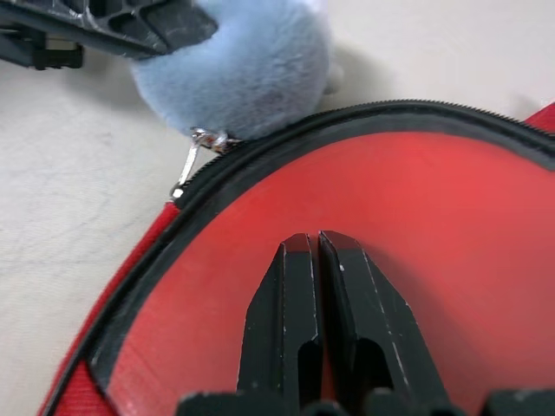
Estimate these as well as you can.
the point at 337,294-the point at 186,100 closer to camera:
The point at 337,294.
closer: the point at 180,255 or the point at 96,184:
The point at 180,255.
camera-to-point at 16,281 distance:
4.7 inches.
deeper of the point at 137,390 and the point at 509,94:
The point at 509,94.
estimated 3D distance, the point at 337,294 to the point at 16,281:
4.5 inches.
